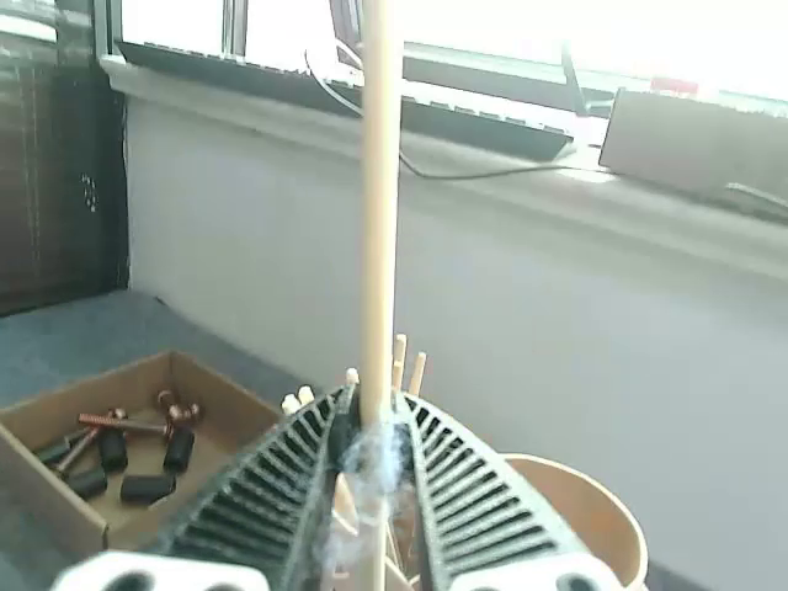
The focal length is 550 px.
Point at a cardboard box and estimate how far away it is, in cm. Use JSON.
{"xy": [96, 523], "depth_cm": 31.9}
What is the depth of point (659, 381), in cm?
40.3
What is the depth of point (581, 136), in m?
0.39
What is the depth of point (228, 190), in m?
0.59
